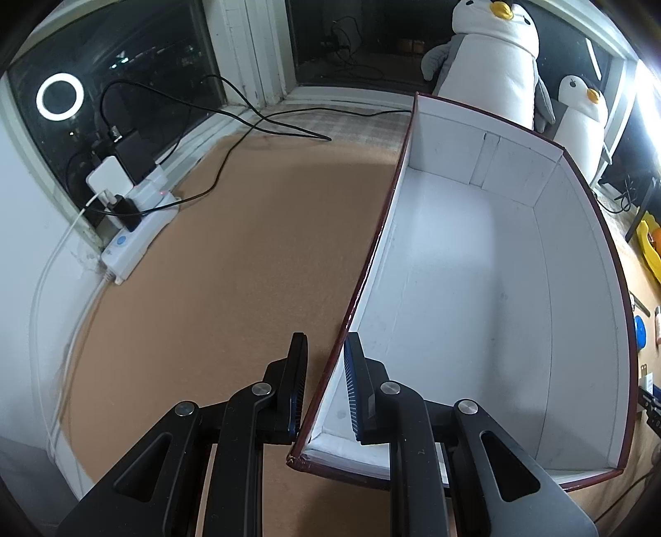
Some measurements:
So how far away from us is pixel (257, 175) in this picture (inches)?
11.9 in
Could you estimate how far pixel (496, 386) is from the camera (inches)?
6.0 in
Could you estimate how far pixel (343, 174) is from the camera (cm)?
29.0 cm
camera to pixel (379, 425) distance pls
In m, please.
0.067 m
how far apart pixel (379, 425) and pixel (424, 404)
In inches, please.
0.6 in
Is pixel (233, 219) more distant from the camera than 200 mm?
yes
